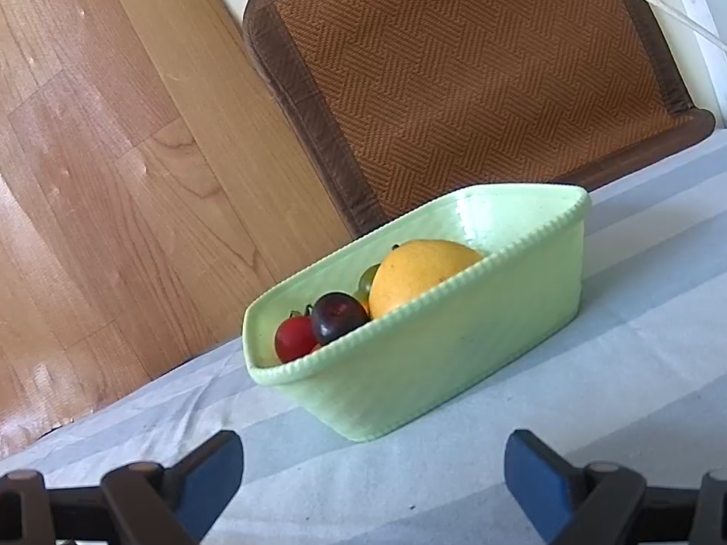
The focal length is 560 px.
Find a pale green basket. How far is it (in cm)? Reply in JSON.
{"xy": [398, 366], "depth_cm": 21.9}
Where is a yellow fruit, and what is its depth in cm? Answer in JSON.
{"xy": [414, 267], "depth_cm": 23.2}
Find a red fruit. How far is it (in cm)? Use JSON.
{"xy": [295, 340], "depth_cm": 28.4}
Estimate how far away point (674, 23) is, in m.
0.461
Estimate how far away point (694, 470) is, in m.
0.137
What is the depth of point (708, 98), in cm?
48.6
